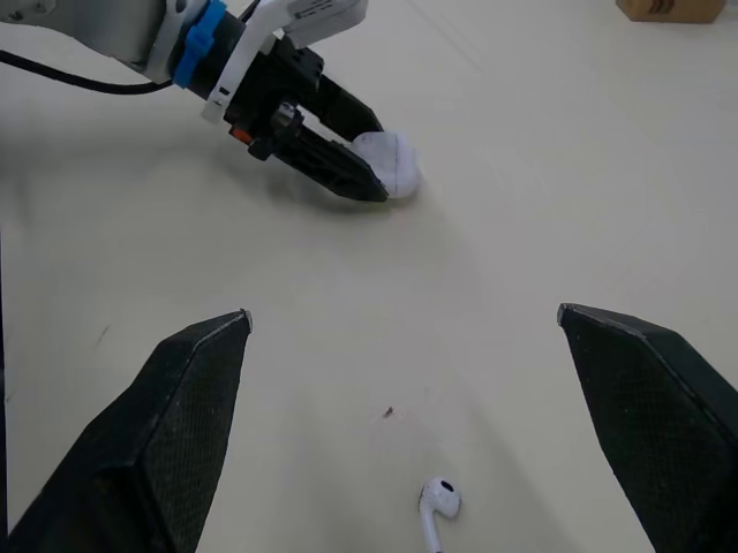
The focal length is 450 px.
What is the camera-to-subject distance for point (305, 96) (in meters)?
0.253

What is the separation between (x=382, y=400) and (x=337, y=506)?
51 mm

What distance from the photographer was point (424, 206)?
299mm

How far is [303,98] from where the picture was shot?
0.255 m

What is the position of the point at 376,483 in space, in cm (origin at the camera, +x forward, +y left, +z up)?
(19.1, -0.3, -8.8)

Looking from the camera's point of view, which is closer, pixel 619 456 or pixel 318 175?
pixel 619 456

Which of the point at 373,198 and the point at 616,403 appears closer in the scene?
the point at 616,403

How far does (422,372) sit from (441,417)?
24 millimetres

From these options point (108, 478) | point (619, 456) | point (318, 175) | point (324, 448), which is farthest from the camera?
point (318, 175)

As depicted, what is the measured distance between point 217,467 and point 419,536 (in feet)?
0.434

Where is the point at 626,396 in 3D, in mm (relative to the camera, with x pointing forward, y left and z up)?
(77, -45, -21)

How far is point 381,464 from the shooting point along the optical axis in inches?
7.72

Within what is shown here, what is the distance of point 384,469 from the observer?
0.195 metres

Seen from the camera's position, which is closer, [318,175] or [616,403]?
[616,403]

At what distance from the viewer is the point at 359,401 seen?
21.3 centimetres

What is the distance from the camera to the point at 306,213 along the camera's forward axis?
0.283m

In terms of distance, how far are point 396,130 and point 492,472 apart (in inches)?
9.59

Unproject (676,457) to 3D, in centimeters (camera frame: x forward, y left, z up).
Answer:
(6.5, -4.5, -2.7)

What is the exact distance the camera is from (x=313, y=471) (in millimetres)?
188

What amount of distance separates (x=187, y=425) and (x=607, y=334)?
7.5cm

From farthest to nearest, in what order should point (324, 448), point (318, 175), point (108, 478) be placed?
point (318, 175) > point (324, 448) > point (108, 478)

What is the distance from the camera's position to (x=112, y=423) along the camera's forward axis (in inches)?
2.40
